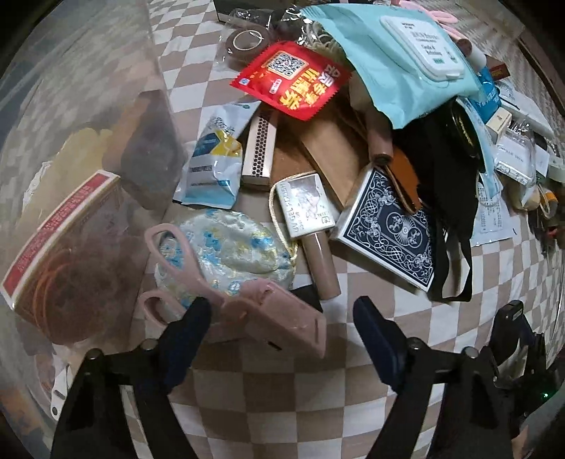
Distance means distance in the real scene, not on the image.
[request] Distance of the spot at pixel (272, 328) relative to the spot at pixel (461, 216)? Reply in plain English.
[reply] The straight-line distance between the spot at pixel (461, 216) and the spot at pixel (272, 328) is 162 millimetres.
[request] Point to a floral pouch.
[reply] (232, 250)
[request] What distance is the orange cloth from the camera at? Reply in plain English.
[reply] I'd need a view that shows the orange cloth, and this one doesn't.
